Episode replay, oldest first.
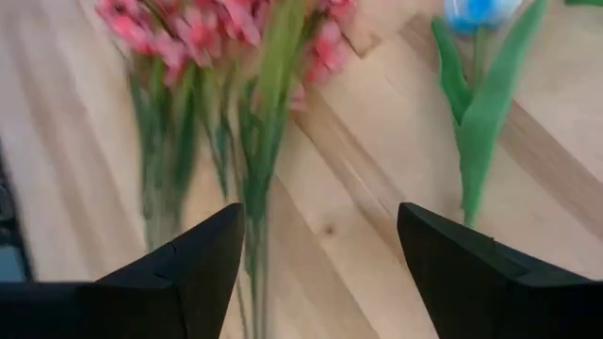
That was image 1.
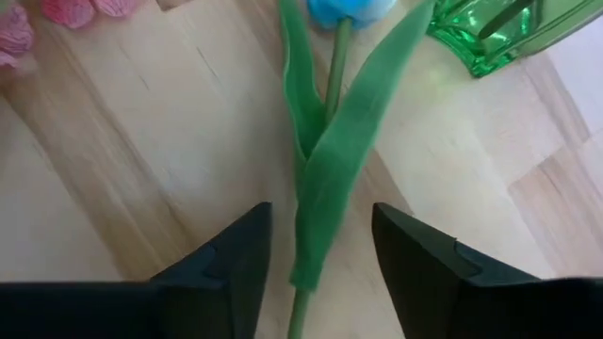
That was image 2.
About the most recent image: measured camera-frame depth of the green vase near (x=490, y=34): 4.7 inches
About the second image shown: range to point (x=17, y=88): 4.0 inches
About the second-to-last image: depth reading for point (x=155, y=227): 9.6 inches
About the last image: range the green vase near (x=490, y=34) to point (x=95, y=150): 6.1 inches
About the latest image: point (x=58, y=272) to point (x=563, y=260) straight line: 8.1 inches
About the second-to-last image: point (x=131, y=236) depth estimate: 10.2 inches
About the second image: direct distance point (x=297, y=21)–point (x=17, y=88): 4.0 inches
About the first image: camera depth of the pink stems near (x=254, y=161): 8.1 inches
